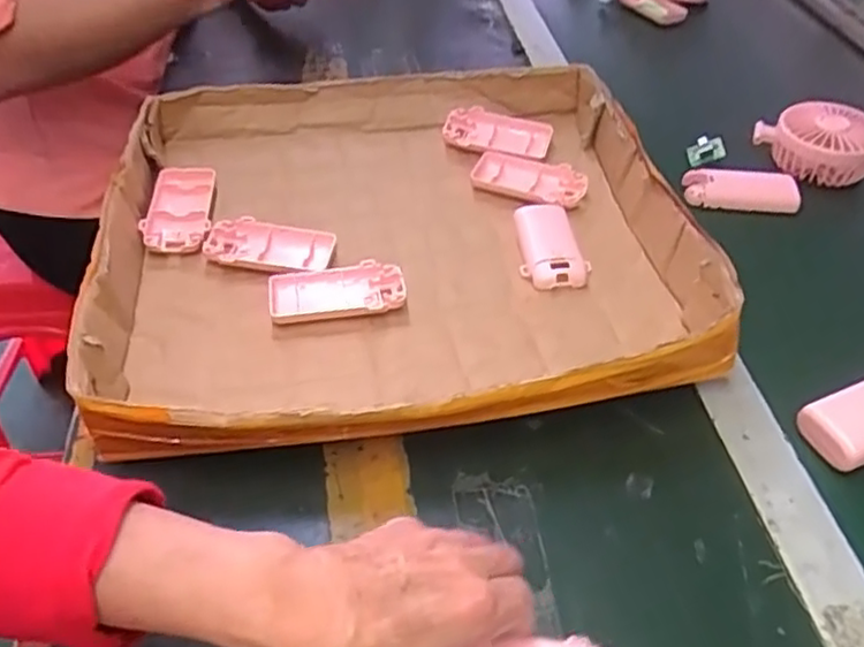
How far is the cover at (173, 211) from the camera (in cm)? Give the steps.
Endpoints: (177, 167), (177, 253)
Actual size ≈ 6.8 cm
Size in the image = 253 - 167 = 86 px
Focal length ≈ 750 px
Distance = focal length × actual size / size in the image = 750 × 6.8 / 86 = 59.3 cm
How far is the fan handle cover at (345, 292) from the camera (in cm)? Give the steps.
Endpoints: (268, 300), (406, 284)
Actual size ≈ 9.9 cm
Size in the image = √((406 - 268)² + (300 - 284)²) = 139 px
Distance = focal length × actual size / size in the image = 750 × 9.9 / 139 = 53.4 cm
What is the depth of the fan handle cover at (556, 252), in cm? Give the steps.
Endpoints: (551, 204), (551, 289)
Actual size ≈ 6.6 cm
Size in the image = 289 - 204 = 85 px
Distance = focal length × actual size / size in the image = 750 × 6.6 / 85 = 58.2 cm
